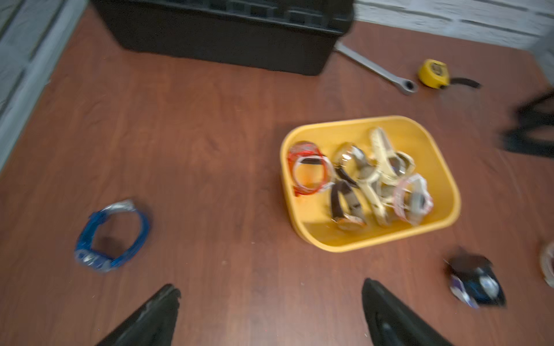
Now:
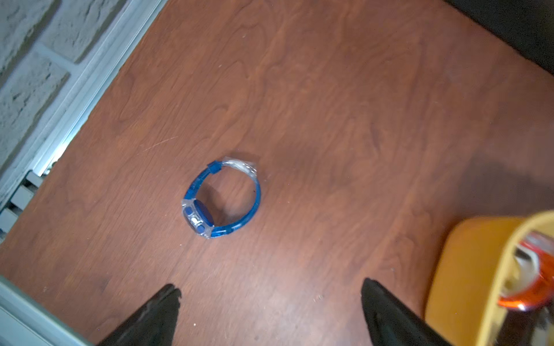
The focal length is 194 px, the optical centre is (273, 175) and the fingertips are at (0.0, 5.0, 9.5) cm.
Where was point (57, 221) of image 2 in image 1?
out of view
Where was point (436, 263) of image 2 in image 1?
[283, 193]
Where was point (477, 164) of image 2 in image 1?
[278, 129]
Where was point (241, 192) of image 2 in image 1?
[132, 227]
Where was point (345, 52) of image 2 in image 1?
[171, 109]
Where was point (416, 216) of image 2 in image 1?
[260, 174]
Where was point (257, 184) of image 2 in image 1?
[140, 213]
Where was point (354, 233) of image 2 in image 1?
[227, 206]
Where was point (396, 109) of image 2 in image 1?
[218, 123]
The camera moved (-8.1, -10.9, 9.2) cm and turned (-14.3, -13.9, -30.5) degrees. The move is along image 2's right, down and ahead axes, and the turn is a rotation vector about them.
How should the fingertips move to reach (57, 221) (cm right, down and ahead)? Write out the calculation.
Same point in image 1: out of view, so can't triangulate
Estimated depth: about 20.8 cm
Right of the camera: about -23.3 cm
Down from the camera: about 4.6 cm
From the fingertips = (right, down, depth) - fingertips = (-23.3, 4.6, 20.8) - (0.0, 5.0, 9.5) = (-23.3, -0.4, 11.3) cm
Between the fingers? no
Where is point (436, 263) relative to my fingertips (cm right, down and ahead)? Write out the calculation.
Same point in image 1: (283, 193)
Lens distortion: small
Without the rotation = (283, 193) rotated by (14.3, 13.9, 30.5) degrees = (332, 162)
Parallax in x = 332 - 436 = -104 px
Pixels from centre = 332 - 273 = 59 px
Depth = (focal length * move right - pixels from centre * move ahead) / parallax = (194 * (-8.1) - 59 * 9.2) / (-104) = (-1571.4 - 542.8) / (-104) = -2114.2 / (-104) = 20.3 cm
Right of the camera: about 17.1 cm
Down from the camera: about 8.6 cm
From the fingertips = (right, down, depth) - fingertips = (17.1, 8.6, 20.3) - (0.0, 5.0, 9.5) = (17.1, 3.6, 10.8) cm
Between the fingers? no
